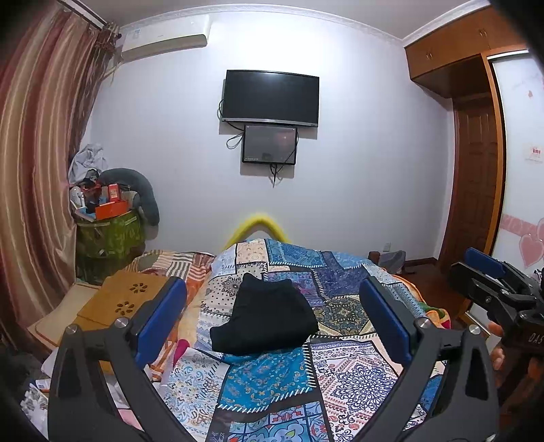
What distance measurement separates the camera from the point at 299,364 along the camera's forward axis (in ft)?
1.192

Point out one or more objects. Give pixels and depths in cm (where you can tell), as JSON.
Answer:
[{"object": "curtain", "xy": [37, 170]}, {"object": "green basket", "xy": [109, 238], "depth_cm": 110.0}, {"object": "TV", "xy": [270, 97], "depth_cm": 137.0}, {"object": "wooden lap desk", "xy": [119, 303], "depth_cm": 54.6}, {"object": "wardrobe", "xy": [516, 119]}, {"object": "patchwork bedspread", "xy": [282, 374], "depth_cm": 36.2}]

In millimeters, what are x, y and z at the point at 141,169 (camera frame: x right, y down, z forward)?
(-1080, -407, 1456)

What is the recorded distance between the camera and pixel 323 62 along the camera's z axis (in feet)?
4.481

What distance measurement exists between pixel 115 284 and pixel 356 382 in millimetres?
868

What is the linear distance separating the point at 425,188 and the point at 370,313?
91.72 inches

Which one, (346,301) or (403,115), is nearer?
(346,301)

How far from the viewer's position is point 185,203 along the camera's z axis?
5.162 feet

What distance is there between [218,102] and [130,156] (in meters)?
0.868

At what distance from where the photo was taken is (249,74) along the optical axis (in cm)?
130.8

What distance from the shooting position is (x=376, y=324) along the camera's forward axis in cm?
8.1

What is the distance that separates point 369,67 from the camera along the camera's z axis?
54.86 inches

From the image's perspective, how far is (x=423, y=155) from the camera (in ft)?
5.477

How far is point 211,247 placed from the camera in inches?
66.44

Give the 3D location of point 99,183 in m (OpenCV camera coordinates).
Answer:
(-1.374, -0.279, 1.221)

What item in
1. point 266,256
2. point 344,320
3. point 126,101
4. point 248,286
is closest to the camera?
point 344,320

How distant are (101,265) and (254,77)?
6.023 feet

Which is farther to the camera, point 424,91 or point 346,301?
point 424,91
